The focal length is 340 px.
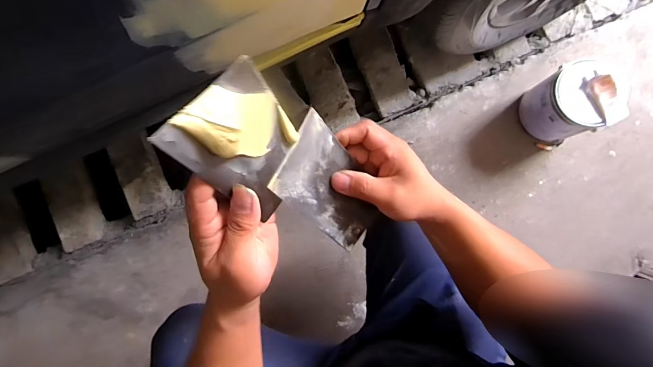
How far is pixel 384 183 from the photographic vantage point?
1.004 ft

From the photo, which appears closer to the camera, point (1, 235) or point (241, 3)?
point (241, 3)

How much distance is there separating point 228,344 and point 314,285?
578 millimetres

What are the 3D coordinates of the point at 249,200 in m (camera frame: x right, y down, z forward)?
(-0.055, 0.012, 0.239)

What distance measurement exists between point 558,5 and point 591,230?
23.01 inches

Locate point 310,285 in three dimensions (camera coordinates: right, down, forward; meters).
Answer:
(-0.041, 0.258, 0.852)

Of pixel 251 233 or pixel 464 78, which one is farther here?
pixel 464 78

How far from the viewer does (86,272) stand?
884 millimetres

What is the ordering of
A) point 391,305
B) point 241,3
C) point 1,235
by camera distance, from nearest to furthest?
point 241,3
point 391,305
point 1,235

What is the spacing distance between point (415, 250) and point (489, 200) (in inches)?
17.32

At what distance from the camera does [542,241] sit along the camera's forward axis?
34.18 inches

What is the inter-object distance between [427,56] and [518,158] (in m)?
0.377

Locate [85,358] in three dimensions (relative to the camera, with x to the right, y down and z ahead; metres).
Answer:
(-0.590, 0.429, 0.826)

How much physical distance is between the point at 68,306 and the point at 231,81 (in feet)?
3.185

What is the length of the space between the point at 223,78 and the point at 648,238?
111.7 centimetres

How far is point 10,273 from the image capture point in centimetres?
88.7

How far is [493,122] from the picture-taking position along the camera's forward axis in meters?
0.897

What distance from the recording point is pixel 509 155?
2.891ft

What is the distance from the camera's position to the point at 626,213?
869 mm

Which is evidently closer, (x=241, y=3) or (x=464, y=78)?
(x=241, y=3)

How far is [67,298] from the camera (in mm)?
868

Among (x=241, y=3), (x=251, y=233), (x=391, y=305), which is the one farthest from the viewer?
(x=391, y=305)

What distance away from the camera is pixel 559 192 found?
881 mm
